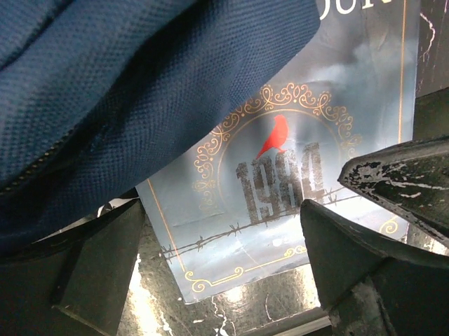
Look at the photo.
Query: Give me the range from the camera to the navy student bag at pixel [126, 91]. Measure in millimeters.
Result: The depth at the navy student bag at pixel [126, 91] is 71 mm.
Query: Is distance camera to pixel [188, 256] smaller than 320 mm? Yes or no?
Result: Yes
Query: Looking at this photo, what's the depth of the marbled bench at pixel [245, 312] in millimeters?
Result: From where the picture was taken, the marbled bench at pixel [245, 312] is about 202 mm away.
Query: Can you tell how far the blue-grey book at pixel [309, 133] is from the camera in millimeters?
Result: The depth at the blue-grey book at pixel [309, 133] is 140 mm.
